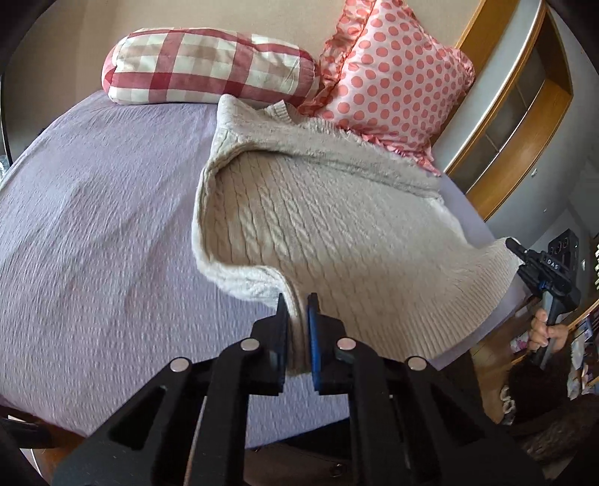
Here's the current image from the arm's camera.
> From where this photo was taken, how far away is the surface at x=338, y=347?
~7.4 centimetres
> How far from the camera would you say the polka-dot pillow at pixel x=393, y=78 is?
~39.7 centimetres
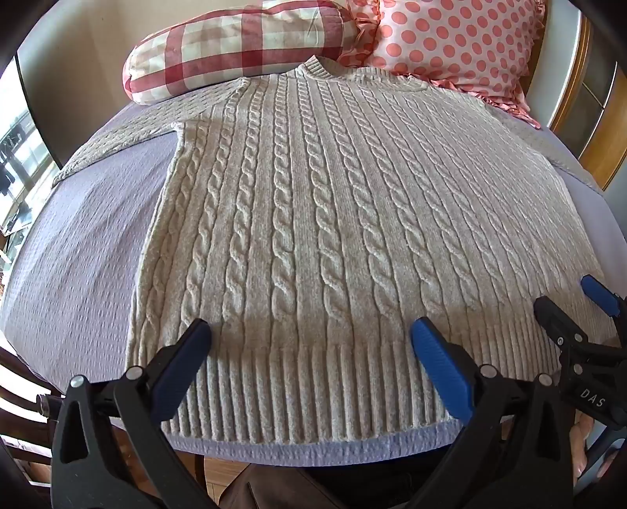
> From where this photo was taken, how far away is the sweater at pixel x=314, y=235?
~13.6 centimetres
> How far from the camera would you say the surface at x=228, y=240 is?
~13.4 centimetres
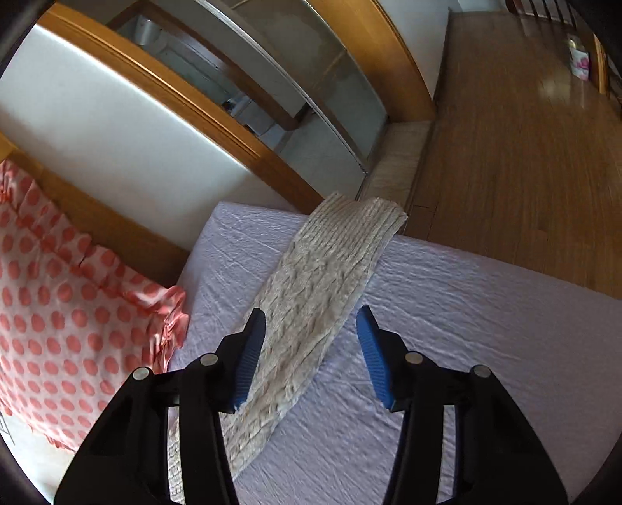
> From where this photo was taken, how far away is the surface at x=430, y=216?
~77.6 centimetres
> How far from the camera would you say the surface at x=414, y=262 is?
~13.7 centimetres
